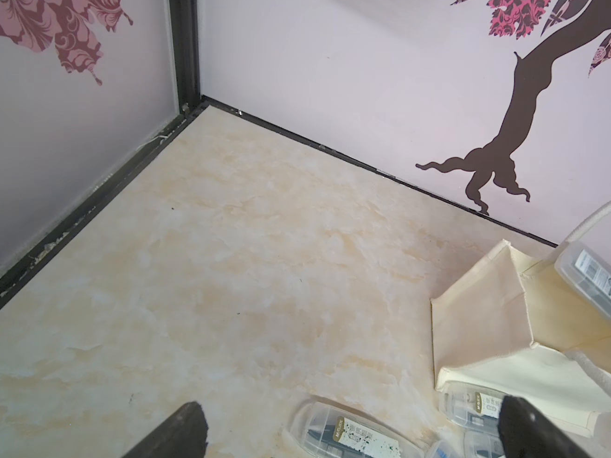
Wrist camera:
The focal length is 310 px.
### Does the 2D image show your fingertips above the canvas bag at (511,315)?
no

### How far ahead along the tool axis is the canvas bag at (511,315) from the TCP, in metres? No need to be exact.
roughly 0.19 m

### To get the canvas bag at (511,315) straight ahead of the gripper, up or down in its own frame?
down

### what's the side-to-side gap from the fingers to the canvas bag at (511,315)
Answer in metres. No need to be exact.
right: 0.17 m

